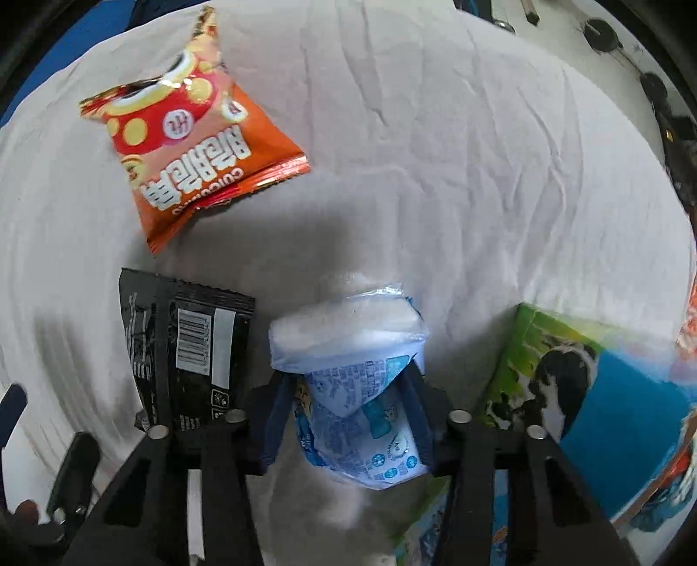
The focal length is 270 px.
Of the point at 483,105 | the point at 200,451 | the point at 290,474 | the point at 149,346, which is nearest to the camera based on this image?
the point at 200,451

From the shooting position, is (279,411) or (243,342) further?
(243,342)

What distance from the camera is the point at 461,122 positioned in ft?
0.28

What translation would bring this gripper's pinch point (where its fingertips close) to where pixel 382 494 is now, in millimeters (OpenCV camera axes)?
(24, 103, 19)

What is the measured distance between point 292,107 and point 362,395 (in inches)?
4.47

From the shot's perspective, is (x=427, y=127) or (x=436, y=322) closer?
(x=427, y=127)

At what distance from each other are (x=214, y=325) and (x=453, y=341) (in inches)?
4.20

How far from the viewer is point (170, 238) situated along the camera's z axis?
0.10 metres

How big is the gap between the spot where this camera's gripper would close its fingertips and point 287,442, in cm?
5.7

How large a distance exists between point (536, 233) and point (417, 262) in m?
0.06

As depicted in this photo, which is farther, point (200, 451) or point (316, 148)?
point (316, 148)

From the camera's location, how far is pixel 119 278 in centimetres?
10.4

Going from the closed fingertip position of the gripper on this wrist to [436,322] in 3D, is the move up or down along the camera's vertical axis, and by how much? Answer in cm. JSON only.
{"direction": "up", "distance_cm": 2.5}

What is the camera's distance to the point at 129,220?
0.311 ft

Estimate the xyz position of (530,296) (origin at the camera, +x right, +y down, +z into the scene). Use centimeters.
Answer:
(8.9, 0.0, 10.8)

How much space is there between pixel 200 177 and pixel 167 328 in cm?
7.0

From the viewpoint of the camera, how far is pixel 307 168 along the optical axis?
0.302ft

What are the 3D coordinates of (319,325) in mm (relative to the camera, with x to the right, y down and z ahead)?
(-10, 10, 94)

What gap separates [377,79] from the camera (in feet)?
0.26

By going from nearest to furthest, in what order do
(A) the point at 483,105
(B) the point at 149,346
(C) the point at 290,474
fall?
(A) the point at 483,105
(B) the point at 149,346
(C) the point at 290,474

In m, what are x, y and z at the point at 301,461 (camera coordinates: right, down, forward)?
(-0.027, 0.098, 0.136)

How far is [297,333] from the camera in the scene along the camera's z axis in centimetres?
9.4

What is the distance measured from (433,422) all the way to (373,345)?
3.2 cm

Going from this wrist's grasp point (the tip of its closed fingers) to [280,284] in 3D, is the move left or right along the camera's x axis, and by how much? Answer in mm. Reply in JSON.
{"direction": "left", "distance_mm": 28}

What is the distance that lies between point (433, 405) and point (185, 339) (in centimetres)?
10.7

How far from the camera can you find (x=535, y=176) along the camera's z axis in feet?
0.30

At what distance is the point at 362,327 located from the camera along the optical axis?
0.295 feet
